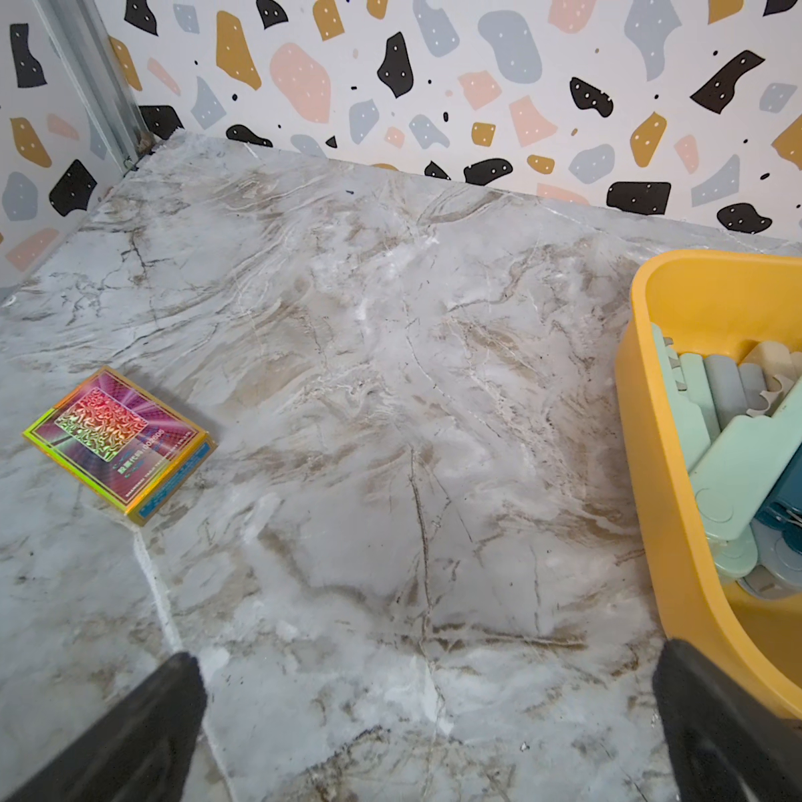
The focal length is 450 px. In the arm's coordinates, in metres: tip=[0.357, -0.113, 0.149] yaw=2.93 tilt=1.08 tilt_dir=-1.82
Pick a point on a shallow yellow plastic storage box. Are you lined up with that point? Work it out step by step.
Shallow yellow plastic storage box: pixel (682, 526)
Spot straight below the gripper: (401, 716)
Error right in the picture ≈ 0.113 m
Error up in the picture ≈ 0.058 m
Picture right, in the arm's axes = (cos(yaw), sin(yaw)) = (cos(2.93), sin(2.93)) = (-0.978, 0.210)
Picture up, in the arm's axes = (-sin(yaw), cos(yaw)) = (-0.210, -0.978)
Move = error right * picture right + error up * picture up = 0.113 * (-0.978, 0.210) + 0.058 * (-0.210, -0.978) = (-0.123, -0.033) m
Target = tip + move = (0.357, -0.113) + (-0.123, -0.033) = (0.234, -0.146) m
Length of the move = sqrt((-0.123)^2 + (-0.033)^2) = 0.127 m
Lined up (within 0.02 m)? 0.127 >= 0.02, so no
